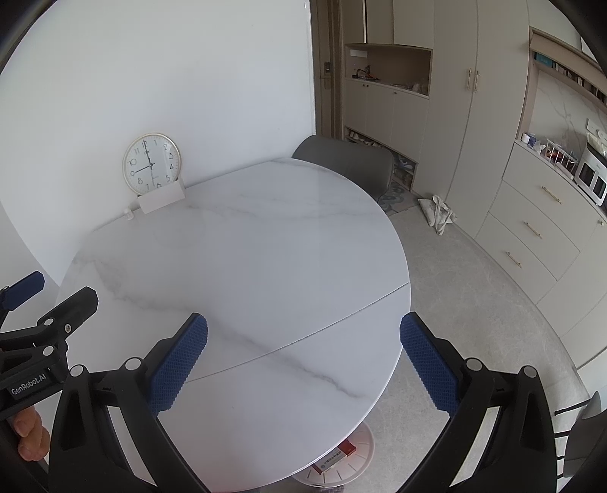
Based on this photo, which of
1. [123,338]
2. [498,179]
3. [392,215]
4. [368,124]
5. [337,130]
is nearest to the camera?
[123,338]

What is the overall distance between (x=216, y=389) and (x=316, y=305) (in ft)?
0.92

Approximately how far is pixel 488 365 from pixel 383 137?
2.20 m

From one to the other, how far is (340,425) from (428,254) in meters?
1.51

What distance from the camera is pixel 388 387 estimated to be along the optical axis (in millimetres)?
960

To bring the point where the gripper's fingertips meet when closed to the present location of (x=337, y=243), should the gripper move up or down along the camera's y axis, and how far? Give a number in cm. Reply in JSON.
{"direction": "up", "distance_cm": 5.2}

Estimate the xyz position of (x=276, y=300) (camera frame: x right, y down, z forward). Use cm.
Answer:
(-6.1, 11.5, 51.1)

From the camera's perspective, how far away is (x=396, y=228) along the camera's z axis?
173.9 centimetres

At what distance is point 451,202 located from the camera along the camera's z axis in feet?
5.48

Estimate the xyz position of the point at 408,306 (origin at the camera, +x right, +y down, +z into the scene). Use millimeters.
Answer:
(236, 128, 480)

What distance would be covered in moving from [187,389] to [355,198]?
725 mm

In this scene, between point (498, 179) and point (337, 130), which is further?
point (337, 130)

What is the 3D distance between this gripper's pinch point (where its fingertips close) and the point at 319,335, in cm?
35.1

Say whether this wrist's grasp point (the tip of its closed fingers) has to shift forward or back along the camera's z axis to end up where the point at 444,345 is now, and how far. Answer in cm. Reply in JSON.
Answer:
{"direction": "back", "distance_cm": 5.1}

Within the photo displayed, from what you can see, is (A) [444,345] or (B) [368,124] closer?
(A) [444,345]

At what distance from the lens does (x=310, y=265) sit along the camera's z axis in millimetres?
575

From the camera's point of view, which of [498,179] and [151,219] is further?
[498,179]

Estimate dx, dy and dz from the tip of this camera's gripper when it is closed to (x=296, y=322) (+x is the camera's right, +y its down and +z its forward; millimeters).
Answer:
(-17, 117, 343)

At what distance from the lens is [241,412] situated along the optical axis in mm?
343

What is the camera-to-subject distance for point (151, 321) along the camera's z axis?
47.1 centimetres

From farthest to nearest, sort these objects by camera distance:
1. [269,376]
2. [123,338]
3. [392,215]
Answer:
[392,215]
[123,338]
[269,376]

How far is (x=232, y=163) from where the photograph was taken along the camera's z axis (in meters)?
0.94

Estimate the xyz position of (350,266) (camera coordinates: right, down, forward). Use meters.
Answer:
(0.116, 0.041, 0.569)

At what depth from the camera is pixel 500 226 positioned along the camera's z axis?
1269 millimetres

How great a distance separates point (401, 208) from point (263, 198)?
1532mm

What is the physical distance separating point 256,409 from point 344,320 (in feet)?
0.84

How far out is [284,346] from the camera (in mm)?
437
